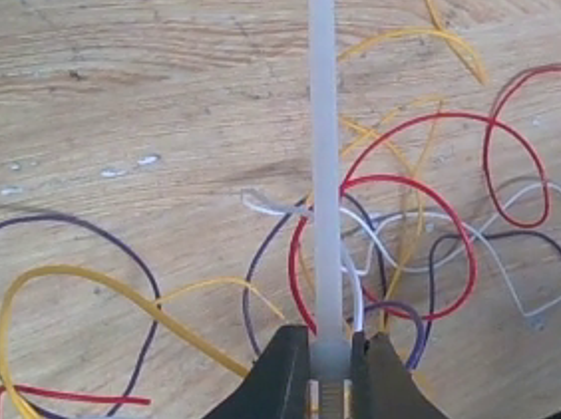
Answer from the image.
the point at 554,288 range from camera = 408 mm
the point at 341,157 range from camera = 354 mm
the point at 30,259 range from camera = 289 mm
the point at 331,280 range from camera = 138 mm
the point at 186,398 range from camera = 311 mm
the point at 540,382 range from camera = 400 mm
